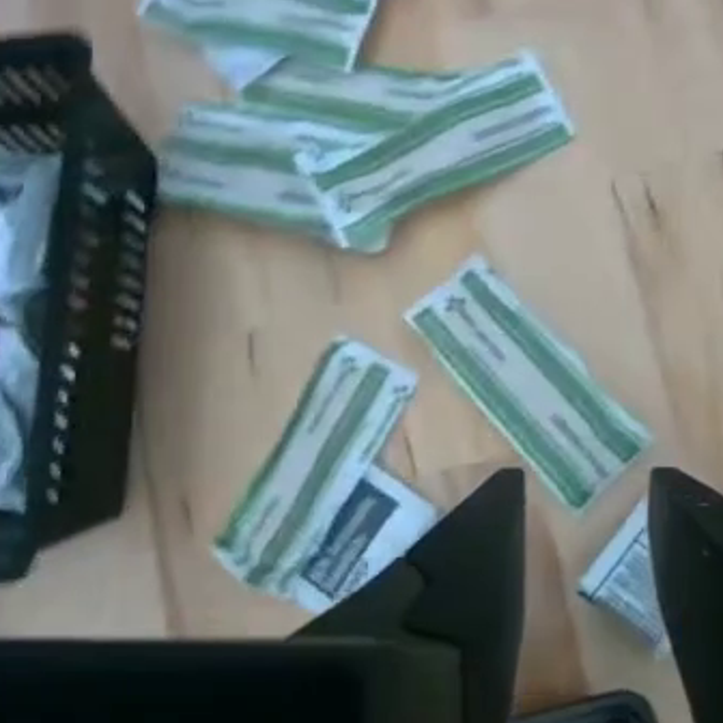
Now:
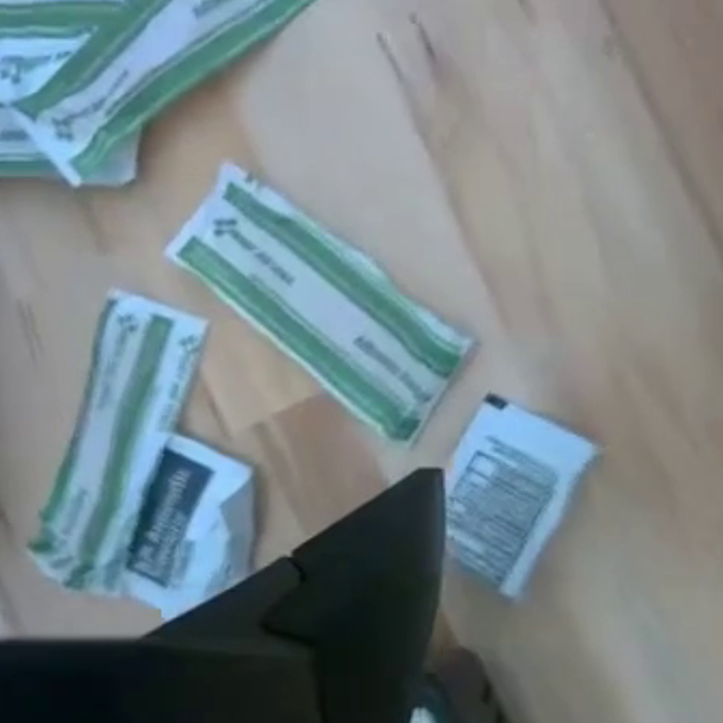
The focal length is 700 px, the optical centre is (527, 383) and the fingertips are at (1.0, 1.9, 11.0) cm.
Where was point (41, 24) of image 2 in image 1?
[338, 118]
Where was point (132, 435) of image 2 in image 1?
[336, 460]
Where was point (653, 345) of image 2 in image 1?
out of view
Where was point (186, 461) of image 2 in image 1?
[374, 491]
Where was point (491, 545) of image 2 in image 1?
[651, 607]
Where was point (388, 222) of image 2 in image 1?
[595, 329]
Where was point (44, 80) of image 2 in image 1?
[339, 162]
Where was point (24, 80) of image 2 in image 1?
[324, 159]
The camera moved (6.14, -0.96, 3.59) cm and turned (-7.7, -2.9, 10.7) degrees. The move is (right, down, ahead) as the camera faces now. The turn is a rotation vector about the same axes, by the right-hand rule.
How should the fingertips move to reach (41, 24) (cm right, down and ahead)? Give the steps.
Same point in image 1: (338, 118)
Lens distortion: small
Corrected for the turn = (338, 118) rotated by (7.7, 2.9, -10.7) degrees = (309, 49)
Shift in x = 309 − 41 = 268 px
Pixels from centre = 309 − 527 = -218 px
Depth = (focal length × move right − pixels from centre × move ahead) ÷ shift = (700 × 6.14 − (-218) × 3.59) ÷ 268 = (4298 − (-782.62)) ÷ 268 = 5080.62 ÷ 268 = 19.0 cm
Right of the camera ≈ -13.4 cm
Down from the camera ≈ -9.9 cm
Offset = (right, down, depth) − fingertips = (-13.4, -9.9, 19.0) − (1.0, 1.9, 11.0) = (-14.4, -11.8, 8.0) cm
Would closing now pinch that exact spot? no
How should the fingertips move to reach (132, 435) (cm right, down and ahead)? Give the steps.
Same point in image 1: (336, 460)
Lens distortion: small
Corrected for the turn = (336, 460) rotated by (7.7, 2.9, -10.7) degrees = (383, 396)
Shift in x = 383 − 132 = 251 px
Pixels from centre = 383 − 527 = -144 px
Depth = (focal length × move right − pixels from centre × move ahead) ÷ shift = (700 × 6.14 − (-144) × 3.59) ÷ 251 = (4298 − (-516.96)) ÷ 251 = 4814.96 ÷ 251 = 19.2 cm
Right of the camera = (x − centre x) × depth ÷ focal length = (132 − 527) × 19.2 ÷ 700 = -10.8 cm
Down from the camera = (y − centre y) × depth ÷ focal length = (435 − 383) × 19.2 ÷ 700 = 1.4 cm
Offset = (right, down, depth) − fingertips = (-10.8, 1.4, 19.2) − (1.0, 1.9, 11.0) = (-11.8, -0.5, 8.2) cm
Would closing now pinch that exact spot? no
